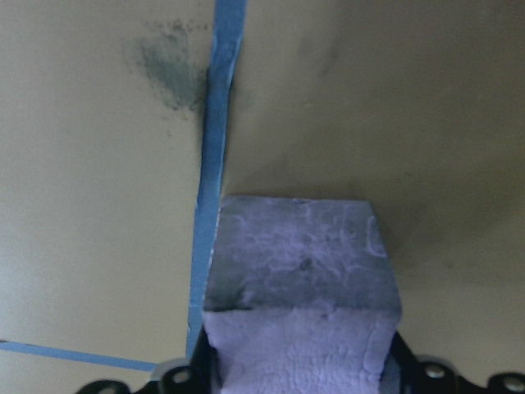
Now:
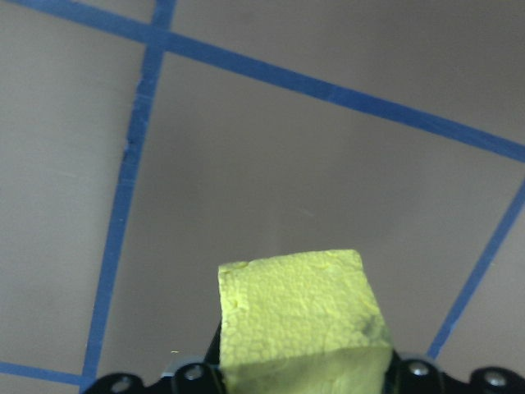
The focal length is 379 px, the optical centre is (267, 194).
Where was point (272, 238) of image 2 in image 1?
out of view
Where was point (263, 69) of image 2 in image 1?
out of view
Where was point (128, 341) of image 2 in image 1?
out of view
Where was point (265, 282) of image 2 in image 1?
moved
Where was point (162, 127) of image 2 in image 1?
out of view
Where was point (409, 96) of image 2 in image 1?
out of view
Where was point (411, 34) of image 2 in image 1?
out of view
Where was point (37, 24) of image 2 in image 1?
out of view
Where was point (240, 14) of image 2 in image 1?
out of view
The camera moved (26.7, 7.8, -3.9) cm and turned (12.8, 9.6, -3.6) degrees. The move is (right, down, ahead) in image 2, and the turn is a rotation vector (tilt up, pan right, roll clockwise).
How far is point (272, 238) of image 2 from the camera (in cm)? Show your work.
Same point in image 1: out of view, so can't triangulate
Depth by eye ≈ 24.1 cm
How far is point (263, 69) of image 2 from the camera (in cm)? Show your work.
Same point in image 1: out of view, so can't triangulate
Depth by eye ≈ 20.5 cm
